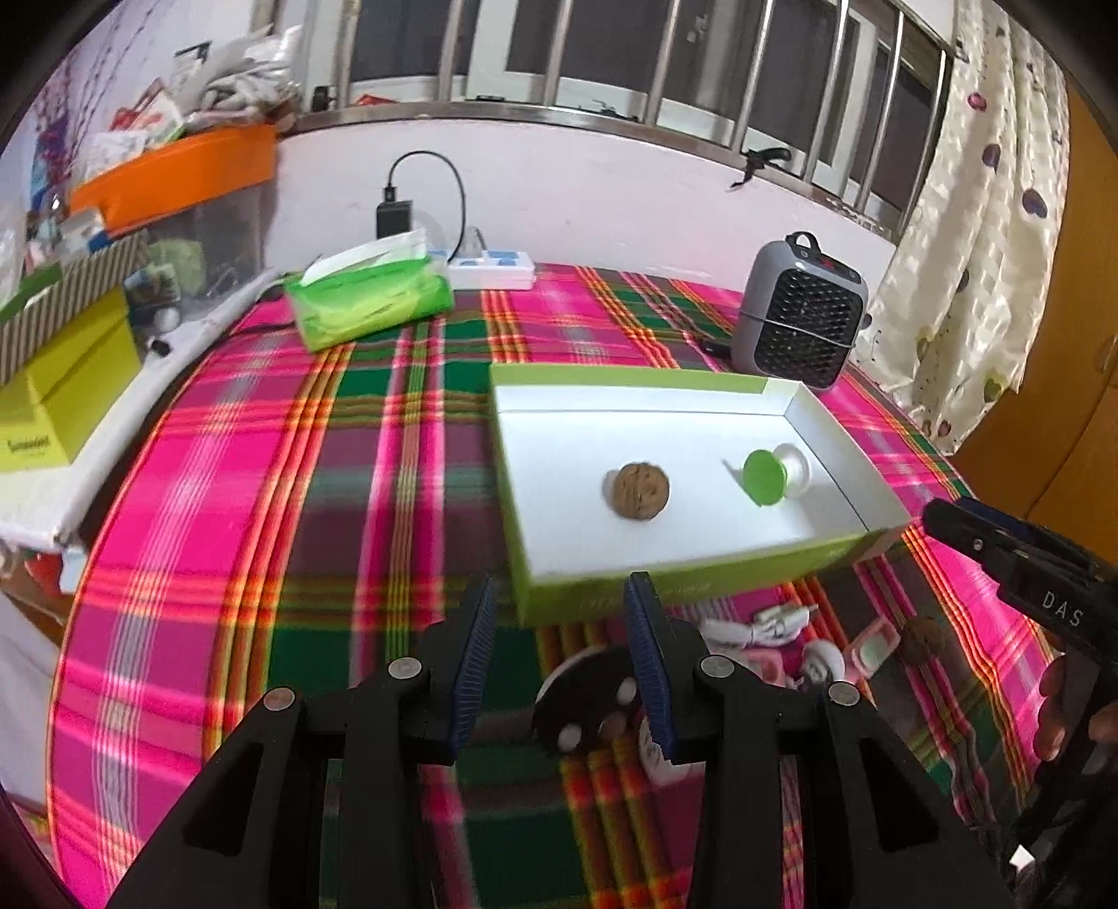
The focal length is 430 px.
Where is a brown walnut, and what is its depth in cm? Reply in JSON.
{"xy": [642, 491], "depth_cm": 20.2}
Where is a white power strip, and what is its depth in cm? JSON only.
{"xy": [492, 269], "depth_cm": 41.0}
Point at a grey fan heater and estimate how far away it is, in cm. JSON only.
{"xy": [801, 311], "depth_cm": 30.0}
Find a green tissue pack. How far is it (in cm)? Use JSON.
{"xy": [369, 298], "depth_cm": 30.6}
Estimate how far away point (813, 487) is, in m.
0.26
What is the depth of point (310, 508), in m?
0.19
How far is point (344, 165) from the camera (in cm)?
40.3
